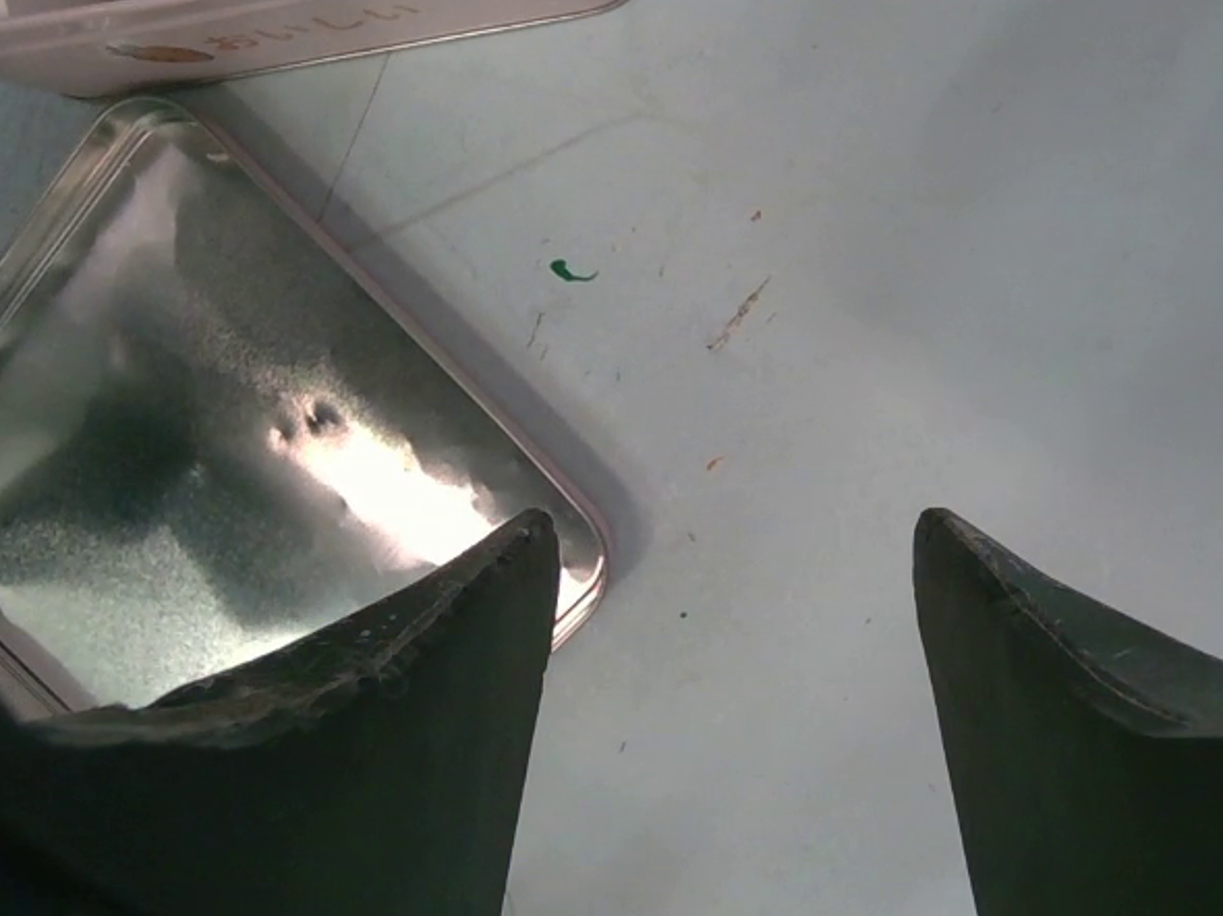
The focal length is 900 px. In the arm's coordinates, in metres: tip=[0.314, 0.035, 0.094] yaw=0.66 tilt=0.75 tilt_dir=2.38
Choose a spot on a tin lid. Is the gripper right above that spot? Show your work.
Tin lid: pixel (181, 454)
Going straight down, the gripper lands at: (783, 440)
Offset right in the picture ~ -0.177 m
Offset up in the picture ~ -0.007 m
Picture right, in the arm's axes = (cos(yaw), sin(yaw)) = (cos(0.66), sin(0.66)) = (0.790, 0.613)
Picture up, in the arm's axes = (-sin(yaw), cos(yaw)) = (-0.613, 0.790)
Move = offset right * picture right + offset up * picture up = -0.177 * (0.790, 0.613) + (-0.007) * (-0.613, 0.790) = (-0.136, -0.114) m
Target = tip + move = (0.314, 0.035) + (-0.136, -0.114) = (0.178, -0.079) m
Length of the move = sqrt((-0.136)**2 + (-0.114)**2) = 0.177 m
Lined up (within 0.02 m)? 0.177 >= 0.02, so no
